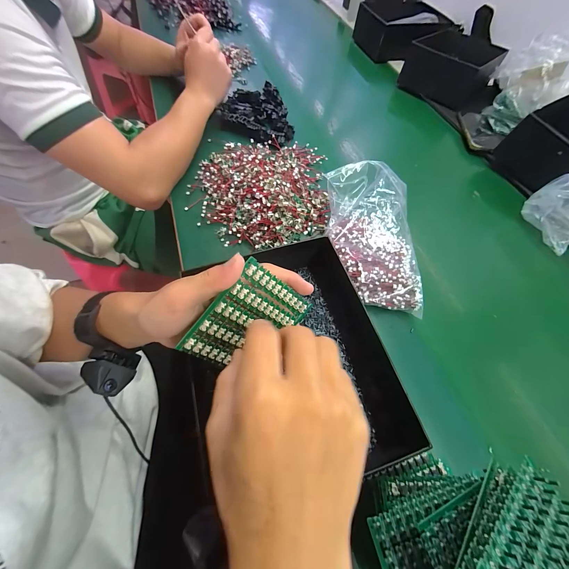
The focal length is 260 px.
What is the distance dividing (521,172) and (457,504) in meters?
0.664

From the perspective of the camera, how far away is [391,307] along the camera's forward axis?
36.5 centimetres

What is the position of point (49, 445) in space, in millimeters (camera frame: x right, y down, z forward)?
(-215, 148, 237)

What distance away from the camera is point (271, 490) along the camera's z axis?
0.110 meters

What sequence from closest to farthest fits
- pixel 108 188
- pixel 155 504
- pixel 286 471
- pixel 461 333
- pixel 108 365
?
pixel 286 471, pixel 108 365, pixel 155 504, pixel 108 188, pixel 461 333

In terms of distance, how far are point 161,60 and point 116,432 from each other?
0.777 metres

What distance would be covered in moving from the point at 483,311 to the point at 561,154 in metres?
0.317

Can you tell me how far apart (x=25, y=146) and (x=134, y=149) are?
223 mm

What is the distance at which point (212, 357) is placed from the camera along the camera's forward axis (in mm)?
207

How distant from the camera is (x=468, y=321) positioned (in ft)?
1.816

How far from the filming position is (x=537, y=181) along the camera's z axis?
530mm

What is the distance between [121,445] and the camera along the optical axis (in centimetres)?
37.9

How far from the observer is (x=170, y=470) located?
15.08 inches

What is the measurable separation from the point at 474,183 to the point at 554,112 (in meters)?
0.165

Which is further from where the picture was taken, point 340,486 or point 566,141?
point 566,141

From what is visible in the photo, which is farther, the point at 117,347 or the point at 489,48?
the point at 489,48

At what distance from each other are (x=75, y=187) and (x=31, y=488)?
1.776ft

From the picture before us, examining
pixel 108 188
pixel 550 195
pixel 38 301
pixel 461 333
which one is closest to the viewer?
pixel 38 301

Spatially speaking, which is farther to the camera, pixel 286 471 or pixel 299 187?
pixel 299 187

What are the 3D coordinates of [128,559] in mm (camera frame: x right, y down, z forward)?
(-183, 322, 303)

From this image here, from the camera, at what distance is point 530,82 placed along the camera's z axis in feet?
2.008

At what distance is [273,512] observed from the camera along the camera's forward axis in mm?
109

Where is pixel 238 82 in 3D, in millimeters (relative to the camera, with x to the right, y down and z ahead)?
(-116, -510, 654)
